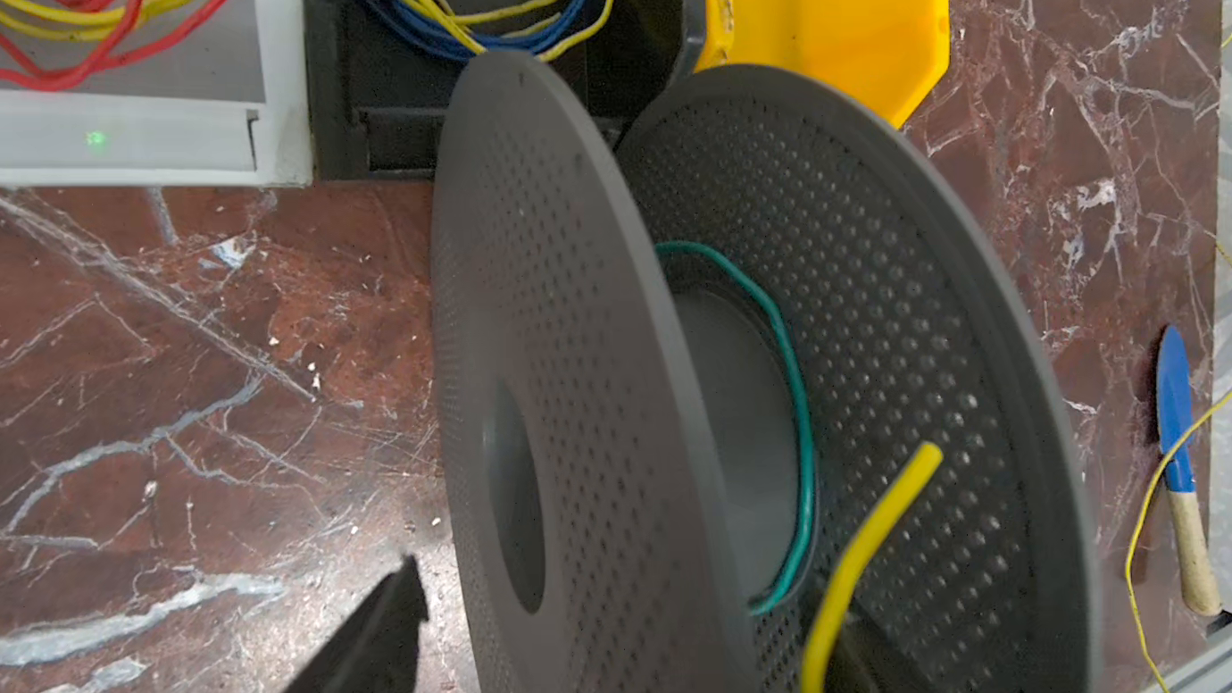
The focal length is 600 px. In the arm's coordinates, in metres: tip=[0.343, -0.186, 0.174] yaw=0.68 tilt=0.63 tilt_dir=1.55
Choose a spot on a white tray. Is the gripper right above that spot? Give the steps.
White tray: pixel (33, 139)
Going straight down, the gripper lands at: (426, 401)
Error right in the image ~ -0.108 m
Error up in the image ~ 0.082 m
Image right, in the arm's axes = (cos(yaw), sin(yaw)) = (cos(0.68), sin(0.68)) = (0.778, 0.629)
Image up, in the arm's axes = (-sin(yaw), cos(yaw)) = (-0.629, 0.778)
Move = error right * image right + error up * image up = -0.108 * (0.778, 0.629) + 0.082 * (-0.629, 0.778) = (-0.136, -0.004) m
New position = tip + move = (0.343, -0.186) + (-0.136, -0.004) = (0.207, -0.190) m
Distance to move = sqrt((-0.136)**2 + (-0.004)**2) = 0.136 m
Lined up (within 0.02 m)? 0.136 >= 0.02, so no
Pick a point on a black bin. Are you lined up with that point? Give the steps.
Black bin: pixel (320, 8)
Going straight down, the gripper lands at: (426, 401)
Error right in the image ~ -0.039 m
Error up in the image ~ 0.112 m
Image right, in the arm's axes = (cos(yaw), sin(yaw)) = (cos(0.68), sin(0.68)) = (0.778, 0.629)
Image up, in the arm's axes = (-sin(yaw), cos(yaw)) = (-0.629, 0.778)
Move = error right * image right + error up * image up = -0.039 * (0.778, 0.629) + 0.112 * (-0.629, 0.778) = (-0.101, 0.063) m
New position = tip + move = (0.343, -0.186) + (-0.101, 0.063) = (0.242, -0.123) m
Distance to move = sqrt((-0.101)**2 + 0.063**2) = 0.119 m
Lined up (within 0.02 m)? 0.119 >= 0.02, so no
